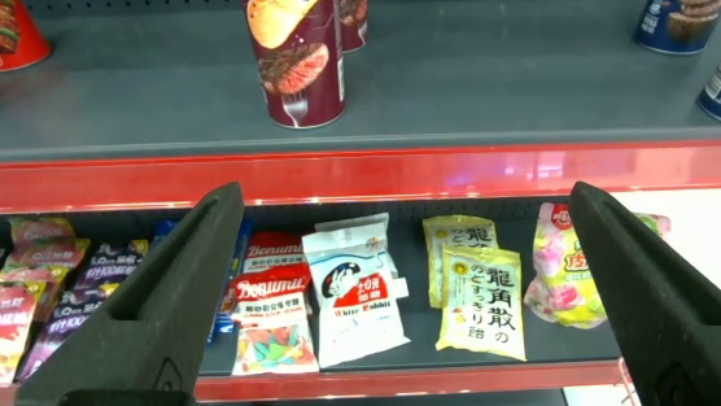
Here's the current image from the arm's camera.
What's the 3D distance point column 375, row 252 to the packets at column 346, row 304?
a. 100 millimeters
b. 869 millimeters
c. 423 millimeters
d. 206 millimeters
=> a. 100 millimeters
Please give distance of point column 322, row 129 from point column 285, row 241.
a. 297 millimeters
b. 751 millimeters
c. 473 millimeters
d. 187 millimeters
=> c. 473 millimeters
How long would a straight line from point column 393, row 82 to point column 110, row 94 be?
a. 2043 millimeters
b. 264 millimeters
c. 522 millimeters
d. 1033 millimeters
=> b. 264 millimeters
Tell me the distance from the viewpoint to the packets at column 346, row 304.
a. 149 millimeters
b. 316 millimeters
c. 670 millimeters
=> c. 670 millimeters
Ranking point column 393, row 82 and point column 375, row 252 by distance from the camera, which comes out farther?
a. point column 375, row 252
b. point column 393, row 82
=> a. point column 375, row 252
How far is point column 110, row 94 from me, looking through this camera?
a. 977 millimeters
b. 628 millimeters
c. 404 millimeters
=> c. 404 millimeters
